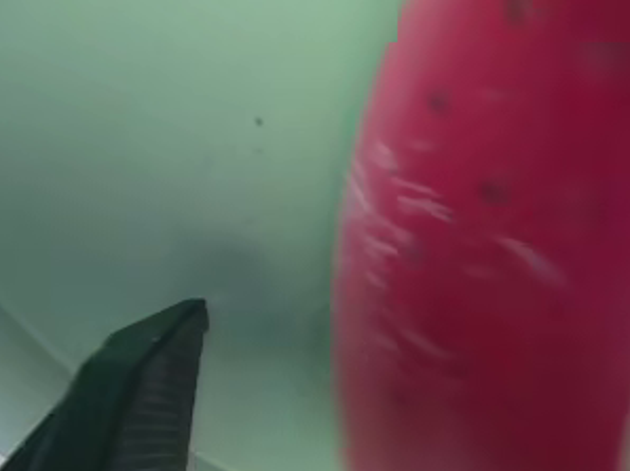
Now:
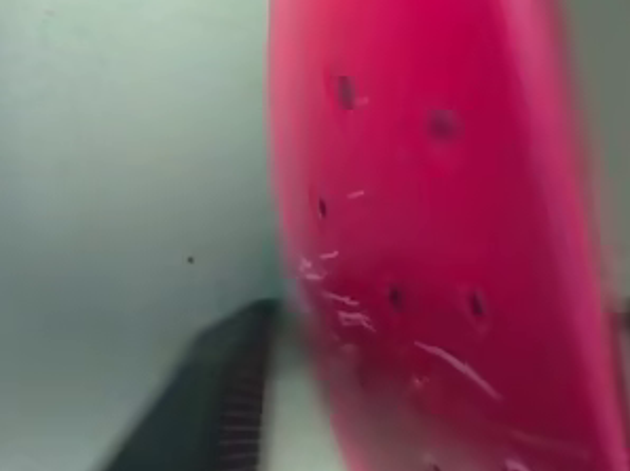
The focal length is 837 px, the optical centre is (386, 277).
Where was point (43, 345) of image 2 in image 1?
[95, 163]
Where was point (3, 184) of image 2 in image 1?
out of view
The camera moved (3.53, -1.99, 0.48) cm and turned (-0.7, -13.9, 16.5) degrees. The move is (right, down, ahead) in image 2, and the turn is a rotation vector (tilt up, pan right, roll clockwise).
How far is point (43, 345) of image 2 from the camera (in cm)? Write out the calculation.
In image 1: (95, 163)
Lens distortion: small
Corrected for the turn = (95, 163) rotated by (0.7, 13.9, -16.5) degrees = (286, 214)
Disparity in x = 286 - 43 = 243 px
Pixels from centre = 286 - 386 = -100 px
Depth = (focal length * move right - pixels from centre * move ahead) / disparity = (837 * 3.53 - (-100) * 0.48) / 243 = (2954.61 - (-48)) / 243 = 3002.61 / 243 = 12.4 cm
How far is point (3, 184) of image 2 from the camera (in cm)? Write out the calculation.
In image 1: out of view, so can't triangulate
Depth by eye ≈ 11.7 cm
